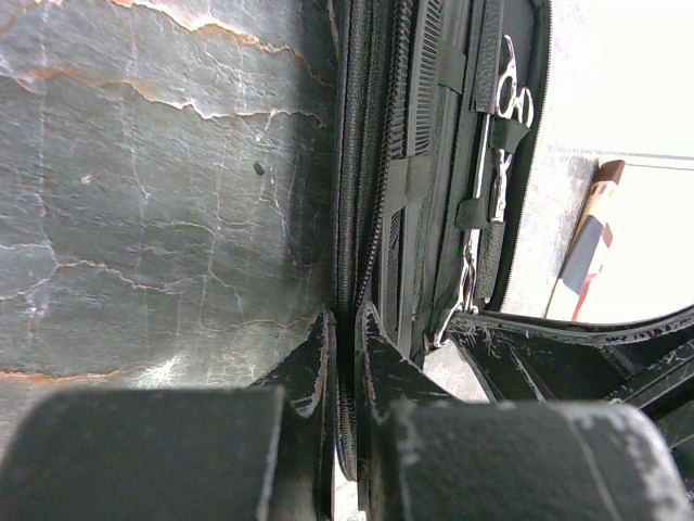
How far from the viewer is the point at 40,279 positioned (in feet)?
0.315

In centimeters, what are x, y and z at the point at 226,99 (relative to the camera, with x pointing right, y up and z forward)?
(-3.7, 4.7, 12.2)

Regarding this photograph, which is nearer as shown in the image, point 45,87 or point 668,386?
point 45,87

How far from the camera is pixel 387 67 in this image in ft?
0.493

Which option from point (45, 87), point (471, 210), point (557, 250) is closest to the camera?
point (45, 87)

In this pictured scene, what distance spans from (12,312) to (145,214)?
0.120 feet

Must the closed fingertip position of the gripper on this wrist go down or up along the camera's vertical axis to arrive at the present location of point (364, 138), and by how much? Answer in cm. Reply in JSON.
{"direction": "up", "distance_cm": 6.1}

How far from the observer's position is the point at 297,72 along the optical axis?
14.0 cm

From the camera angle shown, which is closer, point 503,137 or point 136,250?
point 136,250

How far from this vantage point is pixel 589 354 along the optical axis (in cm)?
19.5

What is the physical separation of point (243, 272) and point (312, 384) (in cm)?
6.8

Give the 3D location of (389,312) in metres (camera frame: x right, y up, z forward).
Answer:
(0.017, -0.023, 0.195)

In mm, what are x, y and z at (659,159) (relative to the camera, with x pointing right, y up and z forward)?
(572, 193, 784)

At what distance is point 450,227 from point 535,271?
24.1cm

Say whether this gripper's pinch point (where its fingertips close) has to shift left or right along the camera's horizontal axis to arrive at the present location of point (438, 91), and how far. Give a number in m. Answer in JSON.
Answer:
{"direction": "right", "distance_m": 0.042}

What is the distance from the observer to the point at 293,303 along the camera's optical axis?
164mm

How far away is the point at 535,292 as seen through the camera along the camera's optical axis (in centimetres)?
45.8

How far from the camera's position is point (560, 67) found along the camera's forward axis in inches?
13.74

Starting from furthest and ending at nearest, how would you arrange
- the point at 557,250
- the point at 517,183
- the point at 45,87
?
the point at 557,250, the point at 517,183, the point at 45,87

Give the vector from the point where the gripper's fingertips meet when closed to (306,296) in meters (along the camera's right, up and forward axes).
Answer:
(-0.017, 0.005, 0.020)

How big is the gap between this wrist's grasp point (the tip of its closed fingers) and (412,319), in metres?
0.083

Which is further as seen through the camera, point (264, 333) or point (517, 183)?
point (517, 183)

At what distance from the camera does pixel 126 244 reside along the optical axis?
0.359ft

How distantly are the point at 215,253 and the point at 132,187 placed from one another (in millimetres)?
32

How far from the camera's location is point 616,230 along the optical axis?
31.00 inches

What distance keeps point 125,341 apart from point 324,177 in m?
0.088

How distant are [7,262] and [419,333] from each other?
189 mm
